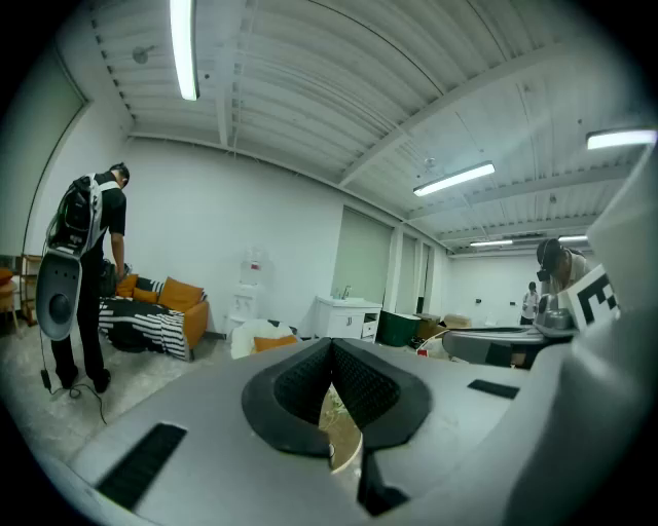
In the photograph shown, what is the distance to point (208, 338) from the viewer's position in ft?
5.428

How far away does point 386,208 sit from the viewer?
3.038m

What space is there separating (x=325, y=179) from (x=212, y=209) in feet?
5.801

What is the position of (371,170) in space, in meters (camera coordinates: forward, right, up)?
(2.247, 0.658, 1.472)

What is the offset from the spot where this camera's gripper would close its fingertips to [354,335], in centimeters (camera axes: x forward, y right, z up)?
(208.3, 34.5, -106.5)

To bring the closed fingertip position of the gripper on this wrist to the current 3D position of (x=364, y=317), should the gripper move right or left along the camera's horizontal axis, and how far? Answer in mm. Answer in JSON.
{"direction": "right", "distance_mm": 516}

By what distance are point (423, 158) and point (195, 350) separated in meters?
3.757

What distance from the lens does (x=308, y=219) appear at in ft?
8.020

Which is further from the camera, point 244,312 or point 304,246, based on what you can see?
point 304,246

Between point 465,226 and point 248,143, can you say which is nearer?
point 248,143

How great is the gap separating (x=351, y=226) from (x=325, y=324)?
5.974ft

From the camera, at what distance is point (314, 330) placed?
233.2 cm

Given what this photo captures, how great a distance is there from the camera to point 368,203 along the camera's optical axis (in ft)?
10.227

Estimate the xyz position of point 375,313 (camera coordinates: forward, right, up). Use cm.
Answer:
(243.3, 74.2, -86.8)

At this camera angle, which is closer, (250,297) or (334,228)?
(250,297)

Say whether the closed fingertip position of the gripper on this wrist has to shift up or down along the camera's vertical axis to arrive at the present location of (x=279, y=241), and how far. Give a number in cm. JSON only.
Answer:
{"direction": "up", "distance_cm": 33.8}

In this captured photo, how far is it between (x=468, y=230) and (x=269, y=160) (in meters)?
5.015

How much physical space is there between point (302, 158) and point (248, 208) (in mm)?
1157

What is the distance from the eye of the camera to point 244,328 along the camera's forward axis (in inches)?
56.53

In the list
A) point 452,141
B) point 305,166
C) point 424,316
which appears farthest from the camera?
point 424,316

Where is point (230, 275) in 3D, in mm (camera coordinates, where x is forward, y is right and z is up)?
(1864, -1332, -195)

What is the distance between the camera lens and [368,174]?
2355mm

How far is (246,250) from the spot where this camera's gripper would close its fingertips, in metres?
1.965

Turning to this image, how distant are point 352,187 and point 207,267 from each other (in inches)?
102.92

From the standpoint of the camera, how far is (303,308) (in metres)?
2.332

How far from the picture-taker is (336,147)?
6.234 feet

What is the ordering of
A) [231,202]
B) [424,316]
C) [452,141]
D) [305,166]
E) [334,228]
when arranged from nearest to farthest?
[452,141] → [231,202] → [305,166] → [334,228] → [424,316]
